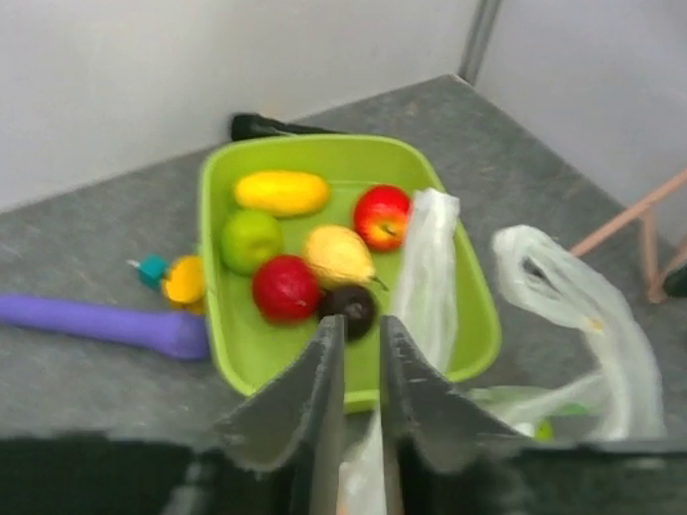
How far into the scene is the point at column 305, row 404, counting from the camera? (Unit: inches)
3.5 inches or so.
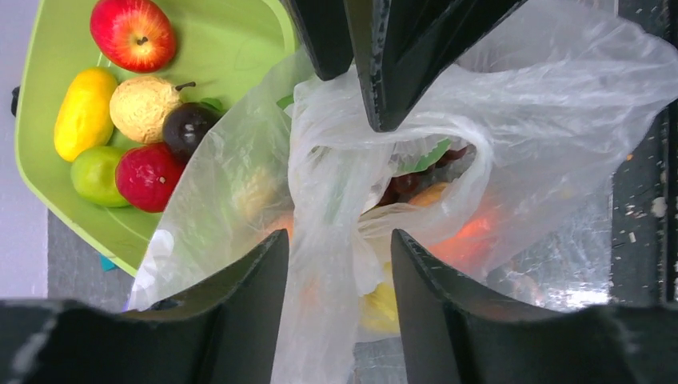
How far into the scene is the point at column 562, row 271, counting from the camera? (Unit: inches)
9.9 inches or so.
